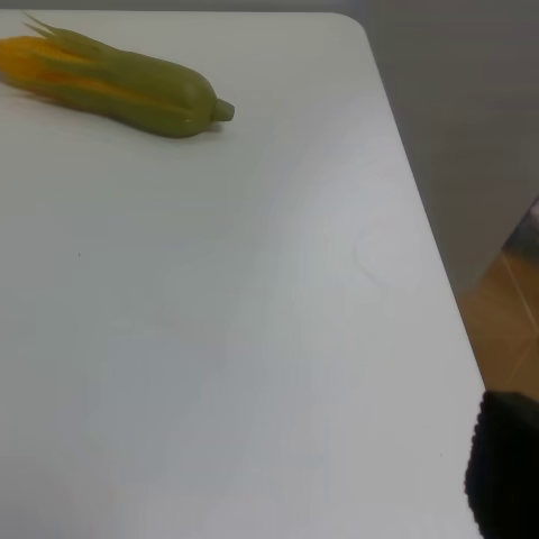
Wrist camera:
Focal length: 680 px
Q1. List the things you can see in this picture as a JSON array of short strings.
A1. ["toy corn cob", "white tabletop", "dark object at the right edge", "brown floor"]

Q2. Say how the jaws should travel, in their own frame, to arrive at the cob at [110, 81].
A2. left: 0.043 m, up: 0.005 m and forward: 0.436 m

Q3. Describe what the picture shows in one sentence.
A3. A green and yellow corn cob, probably a toy, lies near the far left of a mostly empty white tabletop, with a dark object at the lower right edge and a bit of brown floor beyond the table.

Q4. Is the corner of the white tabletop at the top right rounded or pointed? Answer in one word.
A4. Rounded

